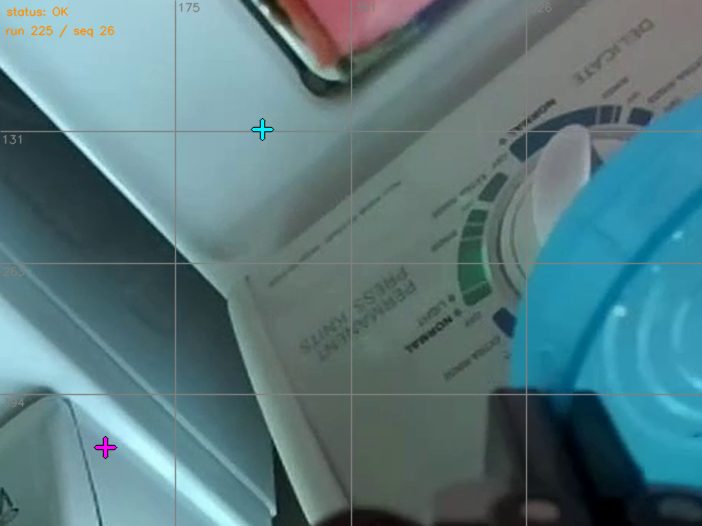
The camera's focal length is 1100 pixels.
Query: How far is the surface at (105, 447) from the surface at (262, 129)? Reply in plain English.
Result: The distance from the surface at (105, 447) to the surface at (262, 129) is 6.0 inches.
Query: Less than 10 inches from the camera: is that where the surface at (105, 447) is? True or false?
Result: false
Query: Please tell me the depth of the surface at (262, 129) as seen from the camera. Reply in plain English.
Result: The distance from the camera to the surface at (262, 129) comes out to 17.5 inches.
